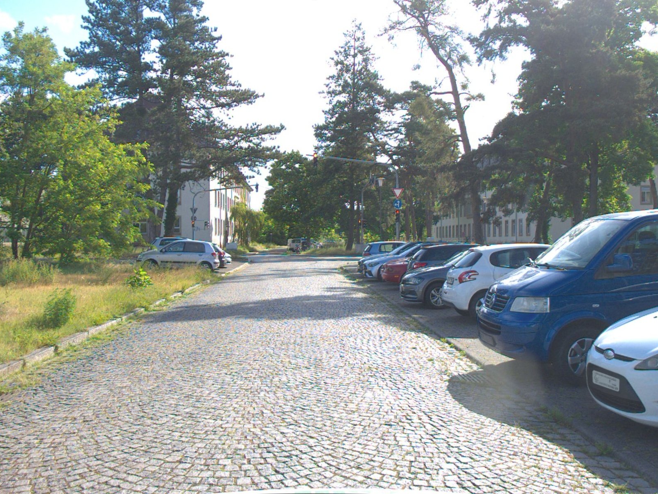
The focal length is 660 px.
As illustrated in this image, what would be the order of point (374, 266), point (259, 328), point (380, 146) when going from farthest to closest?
point (380, 146) > point (374, 266) > point (259, 328)

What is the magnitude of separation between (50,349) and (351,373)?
4526 mm

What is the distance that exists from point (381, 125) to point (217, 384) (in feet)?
233

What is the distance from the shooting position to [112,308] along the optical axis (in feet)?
44.7

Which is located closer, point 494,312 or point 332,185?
point 494,312

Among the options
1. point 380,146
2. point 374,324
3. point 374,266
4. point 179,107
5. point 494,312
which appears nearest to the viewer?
point 494,312

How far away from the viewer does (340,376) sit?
7.72 meters

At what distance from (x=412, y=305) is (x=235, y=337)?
22.9 feet

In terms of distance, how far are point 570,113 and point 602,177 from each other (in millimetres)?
12931

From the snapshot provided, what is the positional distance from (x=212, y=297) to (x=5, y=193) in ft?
48.4

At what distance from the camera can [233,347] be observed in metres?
9.60

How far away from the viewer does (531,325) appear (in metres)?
7.62

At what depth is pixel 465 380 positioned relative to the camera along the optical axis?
312 inches

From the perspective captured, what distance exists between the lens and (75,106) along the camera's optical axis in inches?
1098

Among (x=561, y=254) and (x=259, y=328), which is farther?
(x=259, y=328)

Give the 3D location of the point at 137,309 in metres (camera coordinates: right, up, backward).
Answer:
(-4.30, -1.33, -14.80)

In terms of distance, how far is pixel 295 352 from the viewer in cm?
915

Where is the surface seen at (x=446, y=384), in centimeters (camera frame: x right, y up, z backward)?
(133, -149, -760)

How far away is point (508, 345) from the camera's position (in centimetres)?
791

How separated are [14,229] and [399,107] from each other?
160 ft

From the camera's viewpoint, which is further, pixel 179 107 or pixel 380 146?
pixel 380 146

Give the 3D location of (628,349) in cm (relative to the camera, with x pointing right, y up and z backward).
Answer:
(256, -83, -575)

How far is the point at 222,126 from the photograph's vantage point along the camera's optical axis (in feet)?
169
